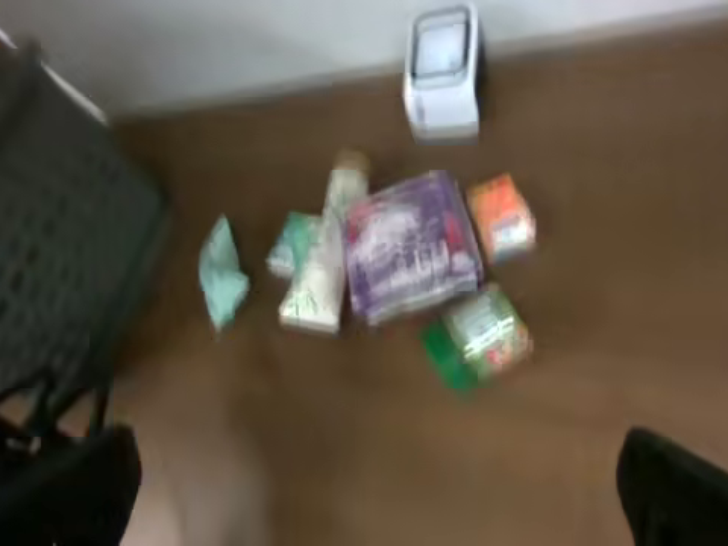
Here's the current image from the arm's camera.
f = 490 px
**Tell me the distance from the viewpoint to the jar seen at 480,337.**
~415 millimeters

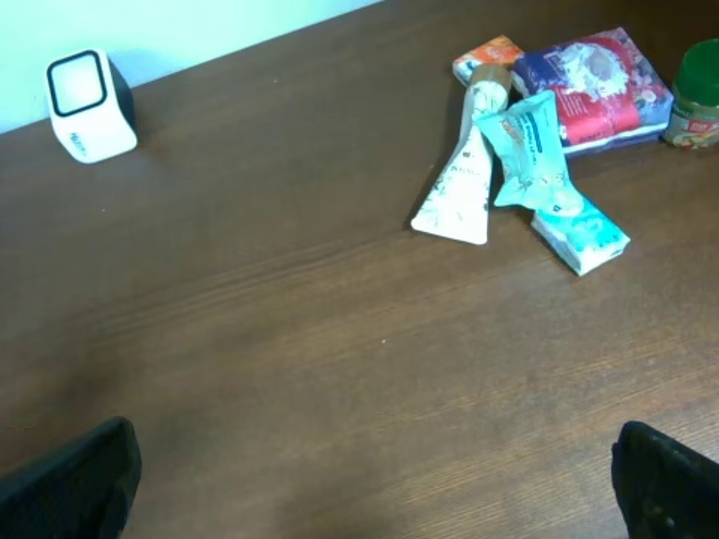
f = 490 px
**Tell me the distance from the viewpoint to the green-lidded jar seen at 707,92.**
~438 millimeters

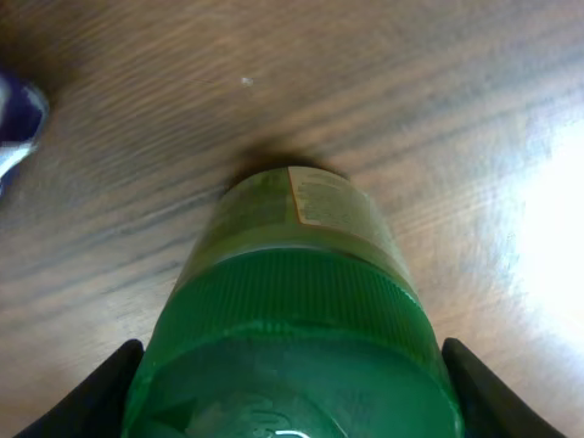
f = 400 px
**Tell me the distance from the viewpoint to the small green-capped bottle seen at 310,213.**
~95 millimeters

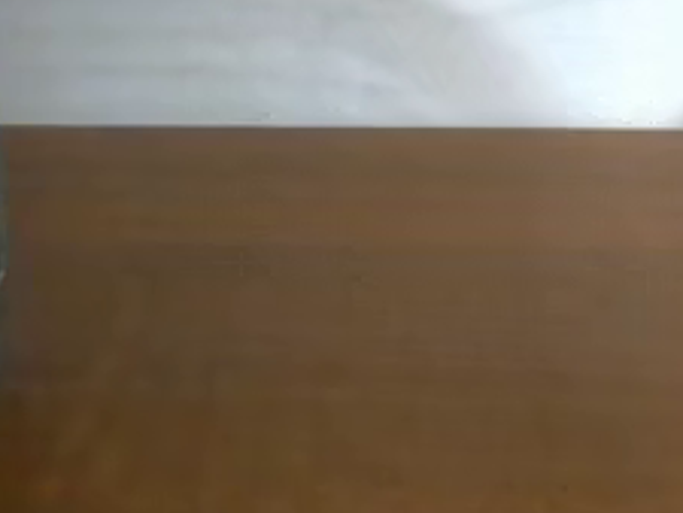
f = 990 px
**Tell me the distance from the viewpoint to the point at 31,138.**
~633 millimeters

